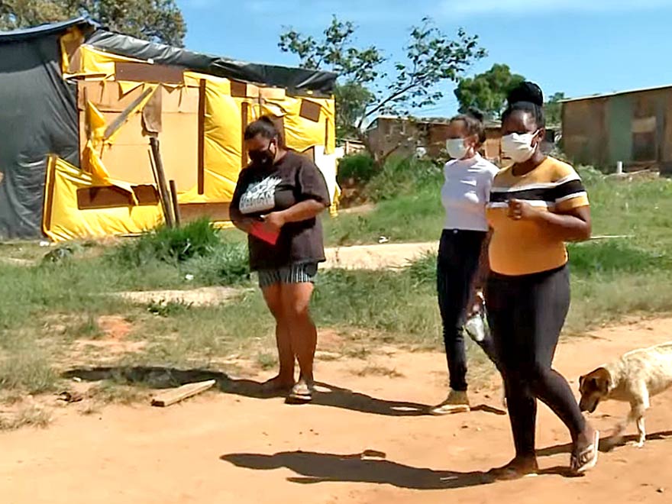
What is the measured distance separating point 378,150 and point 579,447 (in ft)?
88.7

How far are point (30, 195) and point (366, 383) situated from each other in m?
9.97

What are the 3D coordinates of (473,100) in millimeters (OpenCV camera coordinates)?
(5429, -6007, 44706)

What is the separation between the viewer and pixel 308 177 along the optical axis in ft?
18.7

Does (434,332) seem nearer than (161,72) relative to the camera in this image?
Yes

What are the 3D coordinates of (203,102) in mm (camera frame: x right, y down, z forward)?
(-2105, -2372, 17593)

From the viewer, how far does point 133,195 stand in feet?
54.4

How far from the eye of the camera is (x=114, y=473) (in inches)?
176

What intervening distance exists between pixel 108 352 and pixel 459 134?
2.94m

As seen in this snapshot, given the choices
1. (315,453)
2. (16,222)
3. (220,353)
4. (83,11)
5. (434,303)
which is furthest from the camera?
(83,11)

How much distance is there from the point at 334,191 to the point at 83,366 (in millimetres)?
14795

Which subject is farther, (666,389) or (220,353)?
(220,353)

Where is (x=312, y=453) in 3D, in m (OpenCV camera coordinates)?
(-0.10, 0.89, 4.90)

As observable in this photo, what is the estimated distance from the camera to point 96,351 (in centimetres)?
711

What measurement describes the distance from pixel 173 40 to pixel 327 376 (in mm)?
30926

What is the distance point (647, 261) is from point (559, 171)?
7615 millimetres

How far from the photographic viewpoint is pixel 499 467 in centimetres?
462

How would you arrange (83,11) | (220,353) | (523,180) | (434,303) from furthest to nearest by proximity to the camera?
(83,11), (434,303), (220,353), (523,180)

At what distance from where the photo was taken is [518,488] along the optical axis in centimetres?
428

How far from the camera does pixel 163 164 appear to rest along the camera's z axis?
17.1m

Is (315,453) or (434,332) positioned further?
(434,332)

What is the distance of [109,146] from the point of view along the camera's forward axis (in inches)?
637

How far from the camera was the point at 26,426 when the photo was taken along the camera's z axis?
17.0 ft
